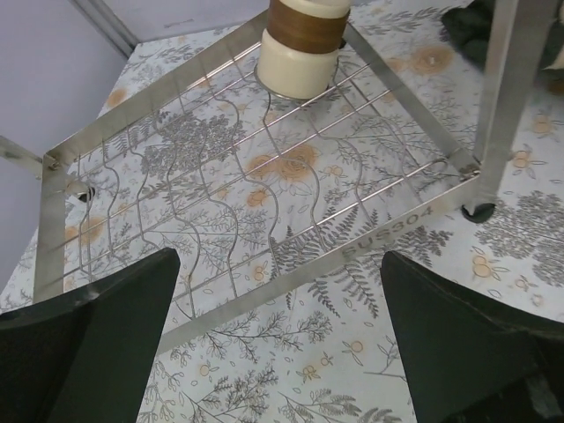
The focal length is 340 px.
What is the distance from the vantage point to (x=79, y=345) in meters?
0.082

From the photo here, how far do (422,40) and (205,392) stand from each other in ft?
1.334

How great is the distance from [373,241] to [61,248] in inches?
12.95

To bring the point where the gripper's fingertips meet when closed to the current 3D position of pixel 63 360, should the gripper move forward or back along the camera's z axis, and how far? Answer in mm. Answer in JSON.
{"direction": "back", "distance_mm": 73}

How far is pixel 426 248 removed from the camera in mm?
271

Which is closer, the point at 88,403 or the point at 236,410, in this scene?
the point at 88,403

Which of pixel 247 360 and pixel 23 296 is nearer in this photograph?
pixel 247 360

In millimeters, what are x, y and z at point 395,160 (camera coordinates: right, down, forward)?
(102, -51, 314)

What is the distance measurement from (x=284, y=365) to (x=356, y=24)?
1.272ft

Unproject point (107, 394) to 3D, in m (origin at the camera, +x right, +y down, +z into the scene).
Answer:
(-0.050, 0.050, 0.095)

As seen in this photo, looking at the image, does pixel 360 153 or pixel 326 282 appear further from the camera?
pixel 360 153

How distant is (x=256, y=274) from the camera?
1.044 feet

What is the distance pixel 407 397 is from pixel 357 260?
0.348ft

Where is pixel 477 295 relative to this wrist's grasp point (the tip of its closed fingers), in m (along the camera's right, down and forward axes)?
(0.058, 0.003, -0.055)

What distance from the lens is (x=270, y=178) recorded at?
0.360 metres

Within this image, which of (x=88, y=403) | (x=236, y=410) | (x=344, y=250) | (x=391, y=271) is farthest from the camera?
(x=236, y=410)

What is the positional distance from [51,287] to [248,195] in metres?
0.216

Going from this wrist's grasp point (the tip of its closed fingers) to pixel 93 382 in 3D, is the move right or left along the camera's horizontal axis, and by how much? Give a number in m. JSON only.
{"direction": "left", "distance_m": 0.046}

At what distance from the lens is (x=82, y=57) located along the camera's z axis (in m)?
0.562

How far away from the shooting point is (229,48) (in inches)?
15.12

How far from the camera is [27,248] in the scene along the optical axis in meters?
0.466

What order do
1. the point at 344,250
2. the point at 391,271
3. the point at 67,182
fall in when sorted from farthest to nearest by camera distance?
the point at 67,182, the point at 344,250, the point at 391,271

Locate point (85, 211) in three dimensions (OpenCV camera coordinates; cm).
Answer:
(-26.4, -0.7, 45.2)

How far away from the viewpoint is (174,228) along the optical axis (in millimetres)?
380

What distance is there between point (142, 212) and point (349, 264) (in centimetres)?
25.9

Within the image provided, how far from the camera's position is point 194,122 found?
1.462 ft

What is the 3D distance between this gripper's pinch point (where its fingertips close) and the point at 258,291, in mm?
84
